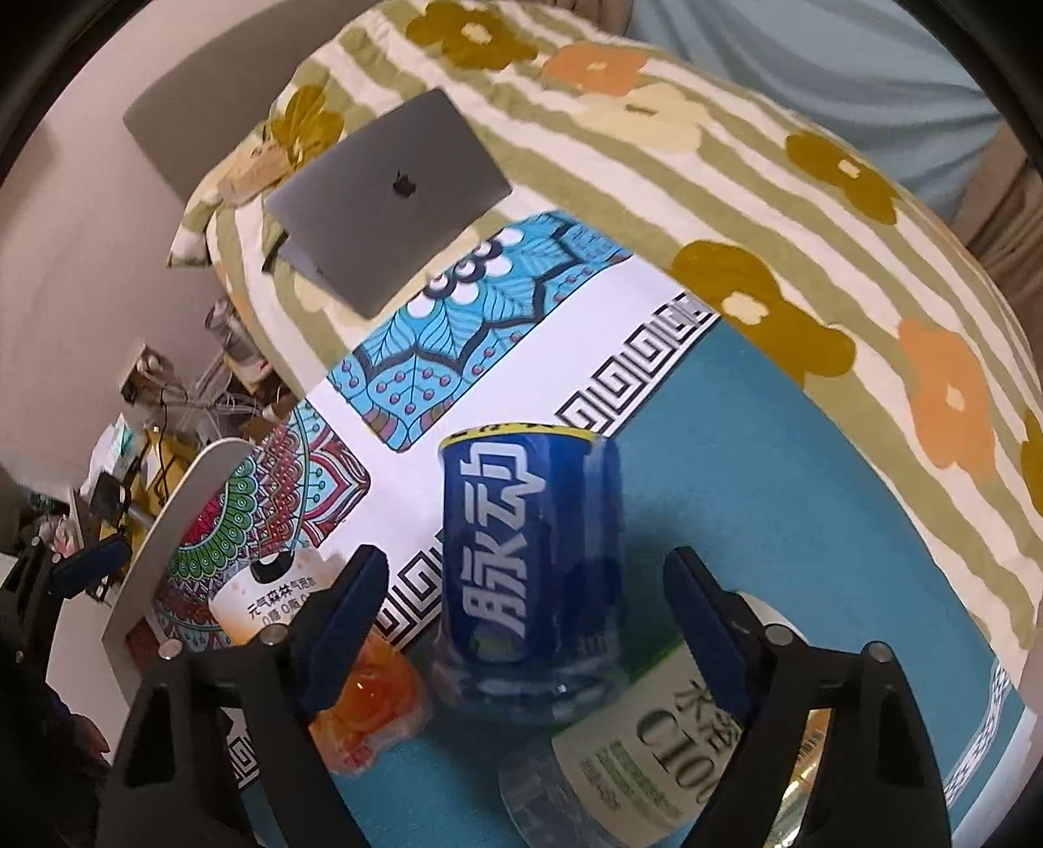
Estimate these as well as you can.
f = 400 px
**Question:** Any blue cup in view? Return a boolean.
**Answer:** true

